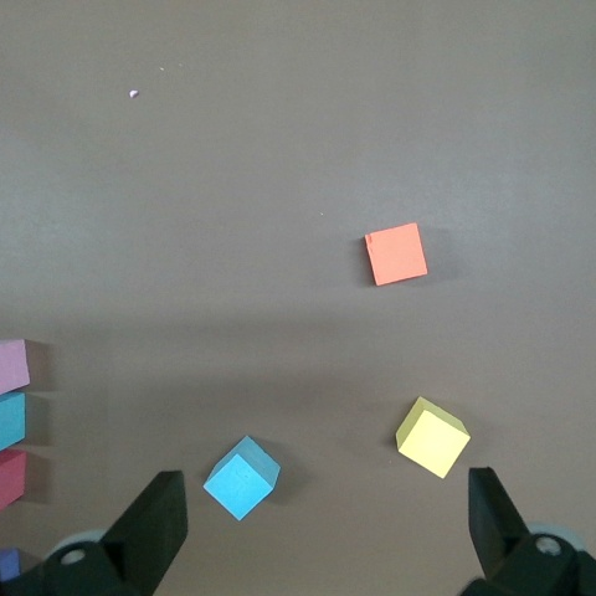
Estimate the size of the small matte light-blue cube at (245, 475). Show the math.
Physical size ≈ 7.6 cm
Opposite edges: (219, 502), (266, 455)
Size in the image = √((266 - 219)² + (502 - 455)²) = 66 px
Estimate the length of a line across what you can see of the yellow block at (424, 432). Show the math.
Physical size ≈ 7.6 cm
Opposite edges: (404, 420), (459, 454)
Size in the image = √((459 - 404)² + (454 - 420)²) = 65 px
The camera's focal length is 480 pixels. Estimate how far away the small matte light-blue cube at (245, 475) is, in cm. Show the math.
Distance from the camera = focal length · physical size / size in the image = 480 · 7.6 / 66 = 55.3 cm
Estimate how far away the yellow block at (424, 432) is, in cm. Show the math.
Distance from the camera = focal length · physical size / size in the image = 480 · 7.6 / 65 = 56.1 cm
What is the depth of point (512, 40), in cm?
57.9
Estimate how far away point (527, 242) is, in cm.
59.8
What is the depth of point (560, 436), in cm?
61.8
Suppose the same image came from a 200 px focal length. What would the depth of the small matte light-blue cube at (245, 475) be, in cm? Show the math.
Distance from the camera = focal length · physical size / size in the image = 200 · 7.6 / 66 = 23.0 cm
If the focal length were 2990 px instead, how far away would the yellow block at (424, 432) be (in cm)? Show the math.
Distance from the camera = focal length · physical size / size in the image = 2990 · 7.6 / 65 = 349.6 cm
